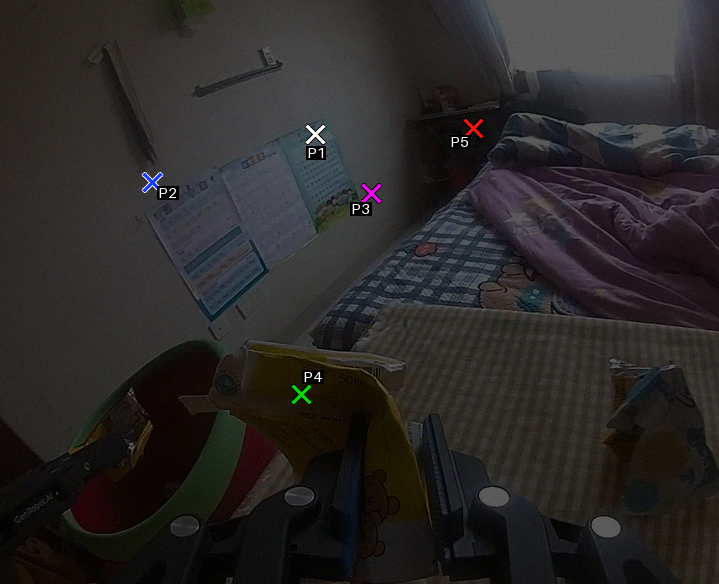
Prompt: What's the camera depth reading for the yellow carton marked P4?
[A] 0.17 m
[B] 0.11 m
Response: B

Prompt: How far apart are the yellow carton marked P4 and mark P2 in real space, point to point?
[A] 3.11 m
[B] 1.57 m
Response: B

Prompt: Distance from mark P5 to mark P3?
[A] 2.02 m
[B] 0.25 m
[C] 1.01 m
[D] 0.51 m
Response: C

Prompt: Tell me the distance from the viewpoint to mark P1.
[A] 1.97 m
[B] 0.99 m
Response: A

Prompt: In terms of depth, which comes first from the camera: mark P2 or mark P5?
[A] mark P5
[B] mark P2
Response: B

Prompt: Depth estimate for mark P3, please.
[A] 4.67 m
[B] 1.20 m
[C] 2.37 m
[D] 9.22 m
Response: C

